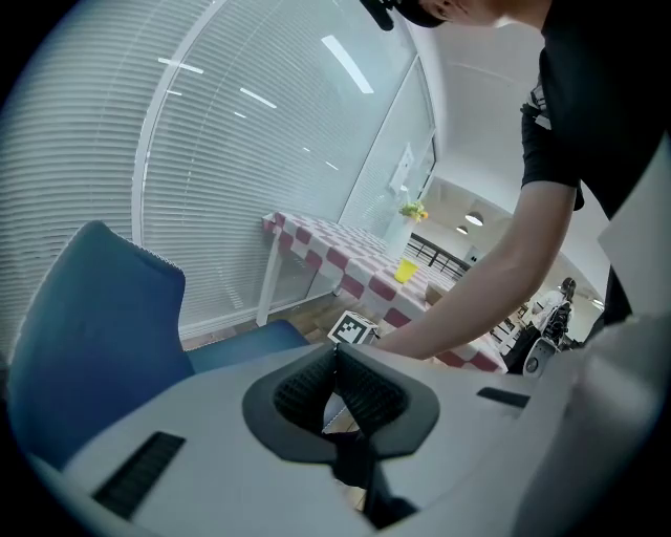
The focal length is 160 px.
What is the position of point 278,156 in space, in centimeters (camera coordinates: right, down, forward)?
(-25.6, -47.2, 58.0)

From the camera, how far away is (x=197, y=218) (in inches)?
18.44

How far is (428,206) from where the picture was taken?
4.416m

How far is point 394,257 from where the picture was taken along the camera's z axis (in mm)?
853

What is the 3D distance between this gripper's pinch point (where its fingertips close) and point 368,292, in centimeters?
38.3

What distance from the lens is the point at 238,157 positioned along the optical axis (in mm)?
465

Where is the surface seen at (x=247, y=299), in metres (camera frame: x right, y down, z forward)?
(-0.555, 0.210, 0.892)

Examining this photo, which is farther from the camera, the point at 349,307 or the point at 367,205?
the point at 349,307

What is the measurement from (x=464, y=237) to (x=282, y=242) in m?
5.553

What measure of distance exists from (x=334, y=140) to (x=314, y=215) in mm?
454

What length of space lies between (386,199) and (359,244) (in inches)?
42.45

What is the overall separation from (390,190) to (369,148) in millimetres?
672

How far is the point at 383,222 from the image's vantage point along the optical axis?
182.9cm

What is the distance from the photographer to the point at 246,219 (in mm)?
639

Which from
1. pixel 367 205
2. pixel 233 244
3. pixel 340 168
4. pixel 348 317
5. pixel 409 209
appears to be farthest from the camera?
pixel 367 205

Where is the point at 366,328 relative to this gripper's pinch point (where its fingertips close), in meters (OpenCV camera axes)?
(0.046, 0.066, 0.172)

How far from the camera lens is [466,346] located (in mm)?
335

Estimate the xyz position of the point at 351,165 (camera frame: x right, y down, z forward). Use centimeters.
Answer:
(9.4, -66.4, 93.5)

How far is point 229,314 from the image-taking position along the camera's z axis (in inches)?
32.48

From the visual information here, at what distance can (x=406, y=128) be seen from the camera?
3.656 feet

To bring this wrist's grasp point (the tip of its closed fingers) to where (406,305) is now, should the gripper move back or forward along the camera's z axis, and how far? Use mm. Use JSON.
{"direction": "forward", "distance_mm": 311}

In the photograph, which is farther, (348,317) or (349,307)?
(349,307)

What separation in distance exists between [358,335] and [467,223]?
221.20 inches

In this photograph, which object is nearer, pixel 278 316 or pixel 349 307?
pixel 278 316

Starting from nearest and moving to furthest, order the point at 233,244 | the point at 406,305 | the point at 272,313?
the point at 406,305 < the point at 233,244 < the point at 272,313

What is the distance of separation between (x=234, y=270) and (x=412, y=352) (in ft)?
2.696

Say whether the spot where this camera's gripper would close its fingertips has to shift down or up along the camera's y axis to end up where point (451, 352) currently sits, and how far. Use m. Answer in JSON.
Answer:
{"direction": "down", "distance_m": 0.194}
